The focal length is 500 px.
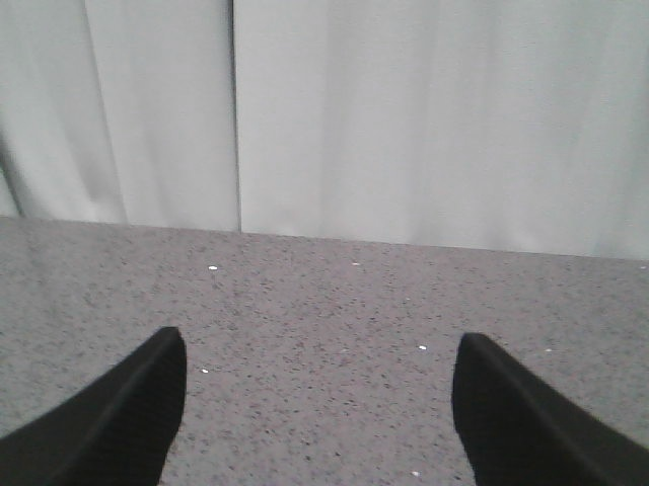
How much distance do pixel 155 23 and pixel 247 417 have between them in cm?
31.0

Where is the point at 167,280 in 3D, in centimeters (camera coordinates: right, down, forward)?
(-14.3, 5.3, 45.5)

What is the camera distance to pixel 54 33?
42.3 centimetres

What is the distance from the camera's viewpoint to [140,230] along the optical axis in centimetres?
52.0

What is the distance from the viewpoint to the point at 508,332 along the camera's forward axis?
42.0 centimetres

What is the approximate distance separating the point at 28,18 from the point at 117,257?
21.8cm

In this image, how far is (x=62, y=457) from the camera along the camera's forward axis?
65 millimetres

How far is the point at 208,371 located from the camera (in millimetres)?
370

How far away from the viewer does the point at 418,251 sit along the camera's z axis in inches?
20.29

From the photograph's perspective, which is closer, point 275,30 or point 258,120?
point 275,30

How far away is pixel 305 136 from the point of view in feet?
1.486

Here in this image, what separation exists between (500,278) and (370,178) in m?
0.158

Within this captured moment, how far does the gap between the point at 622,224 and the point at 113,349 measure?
0.482 m

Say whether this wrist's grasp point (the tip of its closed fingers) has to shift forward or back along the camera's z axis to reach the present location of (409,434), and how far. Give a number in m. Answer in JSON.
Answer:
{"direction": "forward", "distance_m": 0.217}

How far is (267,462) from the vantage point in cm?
31.2

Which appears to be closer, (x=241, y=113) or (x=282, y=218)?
(x=241, y=113)

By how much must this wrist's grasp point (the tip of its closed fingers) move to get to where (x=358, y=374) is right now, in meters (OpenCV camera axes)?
(0.025, 0.080, 0.258)

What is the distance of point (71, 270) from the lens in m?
0.461

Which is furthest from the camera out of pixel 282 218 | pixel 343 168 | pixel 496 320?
pixel 282 218

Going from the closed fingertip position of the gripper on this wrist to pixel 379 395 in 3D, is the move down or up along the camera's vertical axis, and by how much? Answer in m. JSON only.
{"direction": "down", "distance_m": 0.091}

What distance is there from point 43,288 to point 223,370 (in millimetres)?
191

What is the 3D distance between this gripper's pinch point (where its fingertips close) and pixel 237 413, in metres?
0.251

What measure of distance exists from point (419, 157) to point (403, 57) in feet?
0.329

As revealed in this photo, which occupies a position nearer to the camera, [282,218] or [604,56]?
[604,56]

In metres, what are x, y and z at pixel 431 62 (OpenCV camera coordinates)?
(0.092, -0.139, 0.434)

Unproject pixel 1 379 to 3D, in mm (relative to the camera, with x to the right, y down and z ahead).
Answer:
(-229, 111, 356)

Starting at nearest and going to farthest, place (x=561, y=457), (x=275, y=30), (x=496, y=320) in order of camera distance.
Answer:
(x=561, y=457)
(x=275, y=30)
(x=496, y=320)
